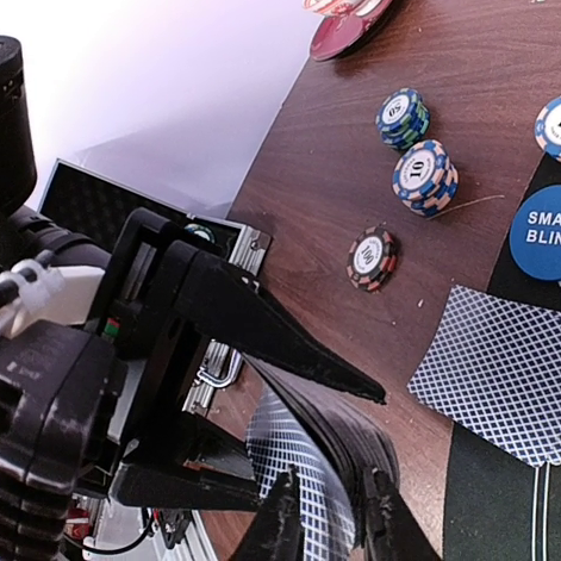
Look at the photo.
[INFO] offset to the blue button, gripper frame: 10.6 cm right, 3.9 cm up, 10.0 cm forward
